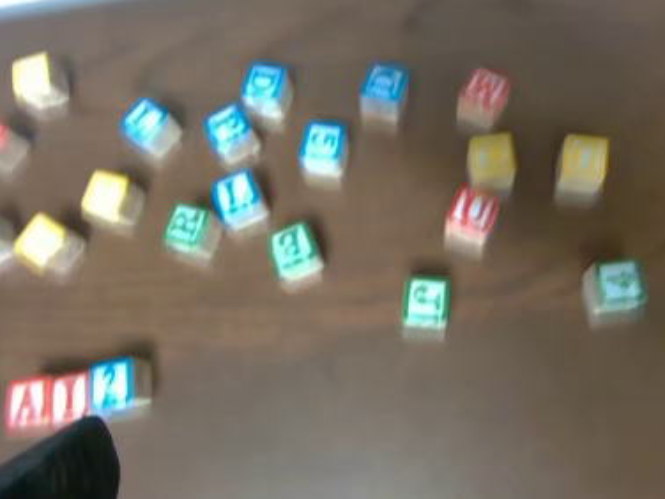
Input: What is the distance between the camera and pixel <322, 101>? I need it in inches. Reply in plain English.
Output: The camera is separated from pixel <322, 101> by 18.9 in.
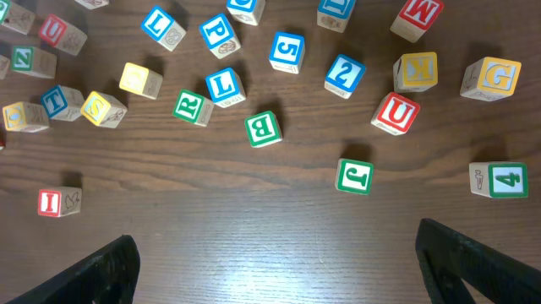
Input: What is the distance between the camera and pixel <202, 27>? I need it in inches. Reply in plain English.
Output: The camera is separated from pixel <202, 27> by 11.3 in.
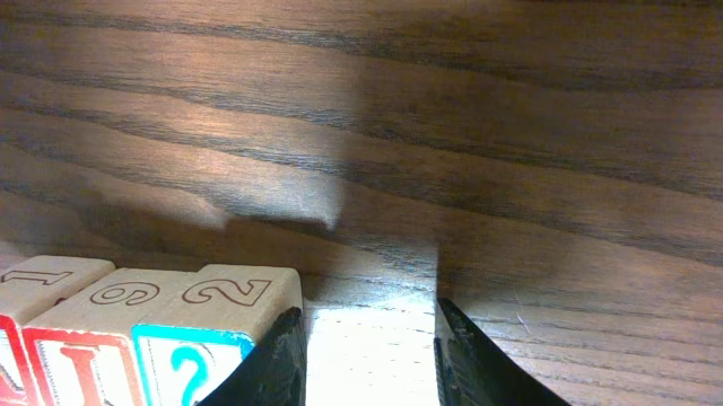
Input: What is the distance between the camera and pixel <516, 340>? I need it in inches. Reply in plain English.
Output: The camera is separated from pixel <516, 340> by 3.8 in.
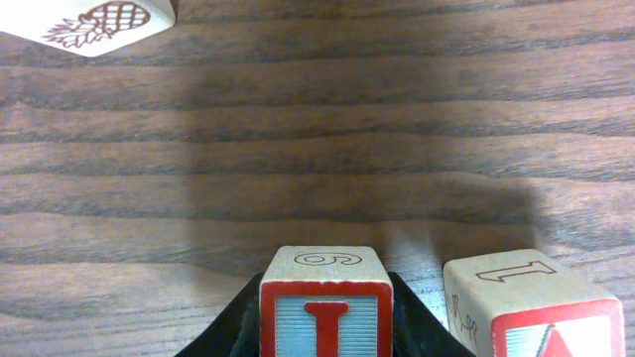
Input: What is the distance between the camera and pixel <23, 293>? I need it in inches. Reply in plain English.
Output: The camera is separated from pixel <23, 293> by 4.1 in.
